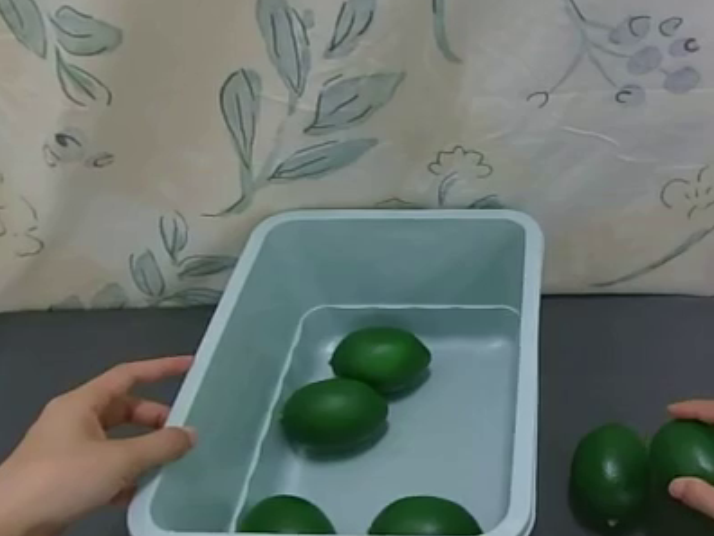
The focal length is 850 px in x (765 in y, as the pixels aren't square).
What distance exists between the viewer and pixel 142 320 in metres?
0.852

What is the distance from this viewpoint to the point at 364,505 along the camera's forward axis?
599 mm

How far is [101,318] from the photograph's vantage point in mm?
847

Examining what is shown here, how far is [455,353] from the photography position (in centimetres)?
69.6

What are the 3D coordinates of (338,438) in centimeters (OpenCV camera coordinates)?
(-1.1, 13.7, 64.1)

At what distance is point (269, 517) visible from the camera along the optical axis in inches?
22.96

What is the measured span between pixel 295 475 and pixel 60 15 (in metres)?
0.377

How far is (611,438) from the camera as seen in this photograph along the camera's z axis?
573 millimetres

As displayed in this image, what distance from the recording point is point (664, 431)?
0.517 m

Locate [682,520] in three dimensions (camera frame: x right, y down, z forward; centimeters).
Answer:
(22.1, 19.3, 56.1)

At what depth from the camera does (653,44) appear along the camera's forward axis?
0.520m

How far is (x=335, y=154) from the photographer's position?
605 millimetres

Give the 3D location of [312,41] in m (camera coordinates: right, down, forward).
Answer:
(-0.028, -0.160, 0.544)
